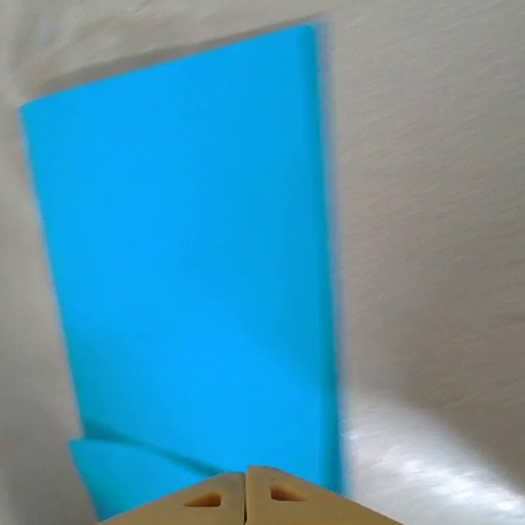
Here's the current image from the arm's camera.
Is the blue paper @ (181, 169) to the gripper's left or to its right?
left
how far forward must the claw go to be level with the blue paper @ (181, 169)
about 6.1 cm
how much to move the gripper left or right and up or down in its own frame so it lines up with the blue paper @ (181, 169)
1.6 cm to the left and 4.1 cm up
